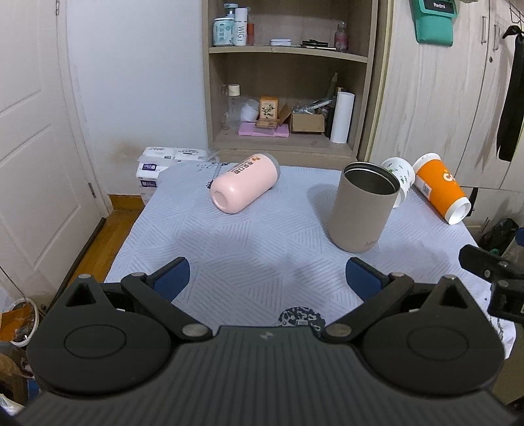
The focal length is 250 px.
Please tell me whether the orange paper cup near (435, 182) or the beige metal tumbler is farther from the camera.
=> The orange paper cup.
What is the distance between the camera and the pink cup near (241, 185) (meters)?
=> 0.343 m.
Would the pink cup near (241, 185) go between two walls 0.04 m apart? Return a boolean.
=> False
